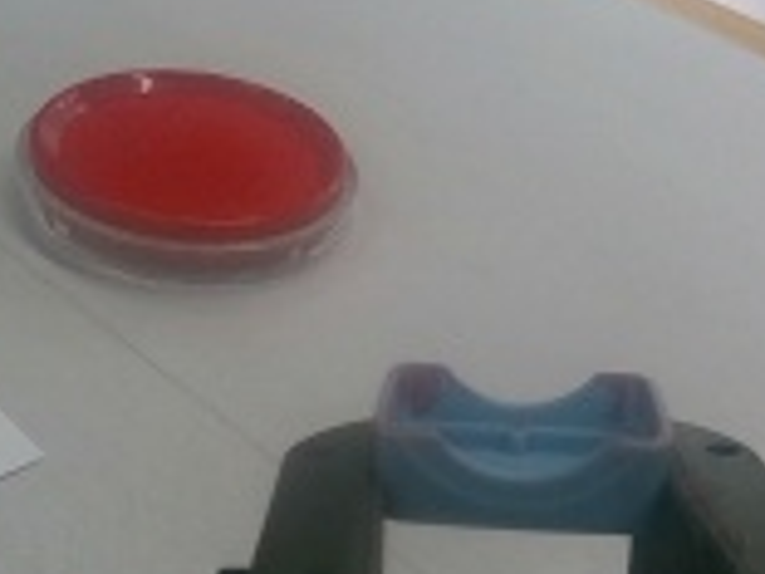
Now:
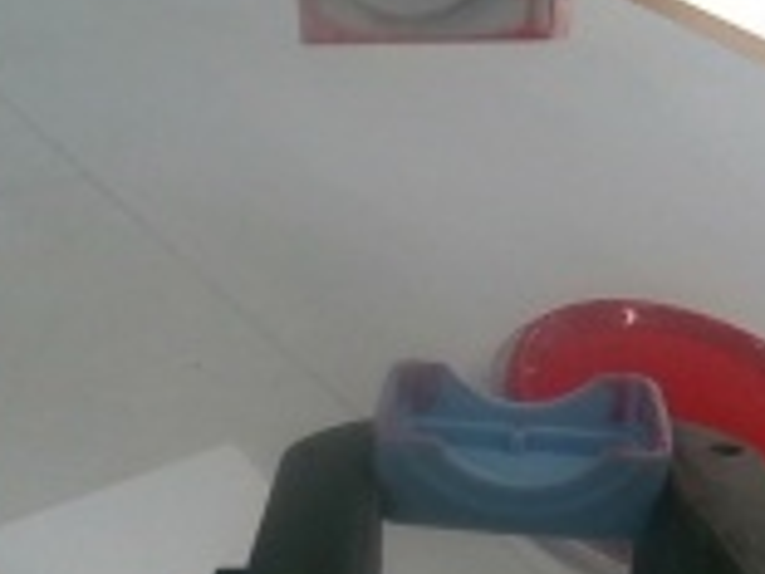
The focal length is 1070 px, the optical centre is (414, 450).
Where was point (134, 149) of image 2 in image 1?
out of view
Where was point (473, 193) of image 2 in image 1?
[78, 6]
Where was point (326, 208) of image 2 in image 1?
out of view
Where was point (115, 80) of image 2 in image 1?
out of view
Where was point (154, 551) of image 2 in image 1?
out of view
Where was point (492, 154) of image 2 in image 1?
out of view
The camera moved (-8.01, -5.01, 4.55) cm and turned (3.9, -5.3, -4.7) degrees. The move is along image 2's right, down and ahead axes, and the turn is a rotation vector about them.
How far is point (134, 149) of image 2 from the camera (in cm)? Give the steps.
Same point in image 1: out of view, so can't triangulate
Depth by eye ≈ 28.9 cm
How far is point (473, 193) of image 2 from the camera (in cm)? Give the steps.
Same point in image 1: (78, 6)
Lens distortion: small
Without the rotation = (78, 6) rotated by (-3.9, 5.3, 4.7) degrees = (223, 77)
Disparity in x = 223 - 473 = -250 px
Pixels from centre = 223 - 414 = -191 px
Depth = (focal length · move right - pixels from centre · move ahead) / disparity = (1070 · (-8.01) - (-191) · 4.55) / (-250) = (-8570.7 - (-869.05)) / (-250) = -7701.65 / (-250) = 30.8 cm
